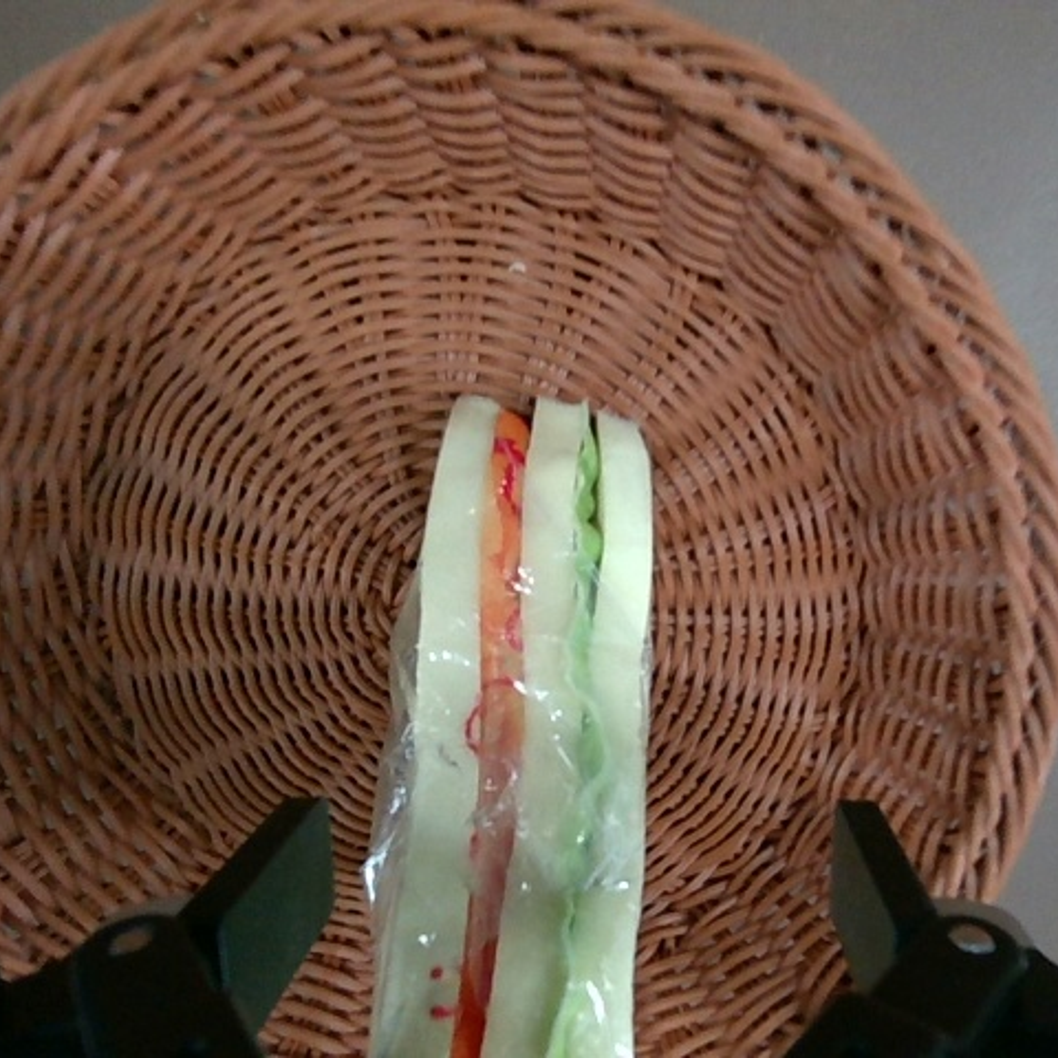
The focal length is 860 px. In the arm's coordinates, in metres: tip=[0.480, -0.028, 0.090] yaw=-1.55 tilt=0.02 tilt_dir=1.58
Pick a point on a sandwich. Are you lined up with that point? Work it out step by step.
Sandwich: at (519, 748)
Spot straight below the gripper: (590, 803)
Error right in the image ≈ -0.014 m
Error up in the image ≈ 0.011 m
Image right, in the arm's axes = (cos(yaw), sin(yaw)) = (cos(-1.55), sin(-1.55)) = (0.021, -1.000)
Image up, in the arm's axes = (-sin(yaw), cos(yaw)) = (1.000, 0.021)
Move = error right × image right + error up × image up = -0.014 × (0.021, -1.000) + 0.011 × (1.000, 0.021) = (0.011, 0.014) m
Goal = tip + move = (0.480, -0.028) + (0.011, 0.014) = (0.491, -0.014) m
Distance to move = √(0.011² + 0.014²) = 0.018 m
Lined up (within 0.02 m)? 0.018 < 0.02, so yes
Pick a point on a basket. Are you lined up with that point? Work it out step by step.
Basket: at (867, 439)
Spot straight below the gripper: (590, 803)
Error right in the image ≈ 0.066 m
Error up in the image ≈ 0.067 m
Image right, in the arm's axes = (cos(yaw), sin(yaw)) = (cos(-1.55), sin(-1.55)) = (0.021, -1.000)
Image up, in the arm's axes = (-sin(yaw), cos(yaw)) = (1.000, 0.021)
Move = error right × image right + error up × image up = 0.066 × (0.021, -1.000) + 0.067 × (1.000, 0.021) = (0.068, -0.065) m
Goal = tip + move = (0.480, -0.028) + (0.068, -0.065) = (0.548, -0.093) m
Distance to move = √(0.068² + (-0.065)²) = 0.094 m
Lined up (within 0.02 m)? 0.094 ≥ 0.02, so no
